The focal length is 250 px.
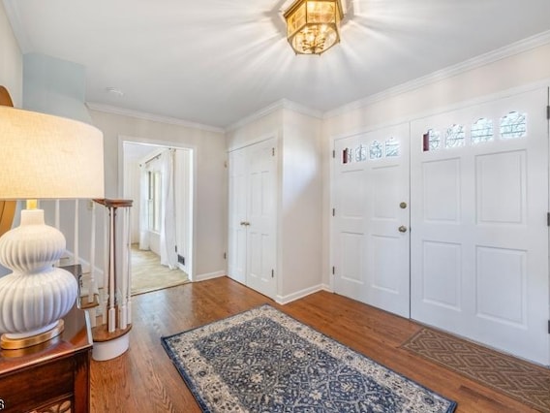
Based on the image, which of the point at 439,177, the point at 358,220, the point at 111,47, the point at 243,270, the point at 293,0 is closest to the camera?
the point at 293,0

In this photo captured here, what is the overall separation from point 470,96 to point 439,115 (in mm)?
245

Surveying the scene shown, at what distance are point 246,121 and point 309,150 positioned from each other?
100 centimetres

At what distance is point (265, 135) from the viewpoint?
10.2ft

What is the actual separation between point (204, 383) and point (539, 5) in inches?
124

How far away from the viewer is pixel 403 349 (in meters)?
2.05

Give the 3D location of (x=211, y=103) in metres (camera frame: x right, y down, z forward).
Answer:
(-0.76, -1.22, 2.88)

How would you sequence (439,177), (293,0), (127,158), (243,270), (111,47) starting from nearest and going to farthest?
(293,0) → (111,47) → (439,177) → (243,270) → (127,158)

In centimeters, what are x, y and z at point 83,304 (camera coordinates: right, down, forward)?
(-161, 83, 198)

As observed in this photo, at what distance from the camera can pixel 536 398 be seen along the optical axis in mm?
1580

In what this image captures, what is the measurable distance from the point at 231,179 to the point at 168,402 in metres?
2.81

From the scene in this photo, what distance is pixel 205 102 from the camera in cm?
285

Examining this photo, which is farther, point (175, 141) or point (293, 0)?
point (175, 141)

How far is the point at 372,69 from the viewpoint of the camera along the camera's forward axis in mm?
2250

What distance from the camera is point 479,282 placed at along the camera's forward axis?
7.07ft

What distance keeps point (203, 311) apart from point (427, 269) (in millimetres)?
2285

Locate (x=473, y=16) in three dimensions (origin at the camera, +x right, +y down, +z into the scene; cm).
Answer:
(127, -122, 166)

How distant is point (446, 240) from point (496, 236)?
335 mm

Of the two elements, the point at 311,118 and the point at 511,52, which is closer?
the point at 511,52

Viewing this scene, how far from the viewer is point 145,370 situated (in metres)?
1.68

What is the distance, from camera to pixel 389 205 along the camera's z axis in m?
2.70

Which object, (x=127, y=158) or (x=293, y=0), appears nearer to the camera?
(x=293, y=0)

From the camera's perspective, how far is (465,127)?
2.23m
